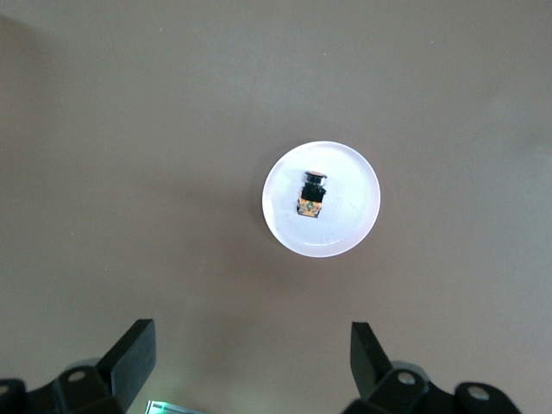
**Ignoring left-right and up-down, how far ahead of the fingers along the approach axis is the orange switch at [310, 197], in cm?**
Around 35.1 cm to go.

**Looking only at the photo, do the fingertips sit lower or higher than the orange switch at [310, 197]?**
The fingertips are lower in the photo.

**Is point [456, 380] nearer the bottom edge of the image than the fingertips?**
Yes.

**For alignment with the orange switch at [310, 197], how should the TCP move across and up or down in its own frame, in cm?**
Move 6.4 cm right and 3.6 cm up.

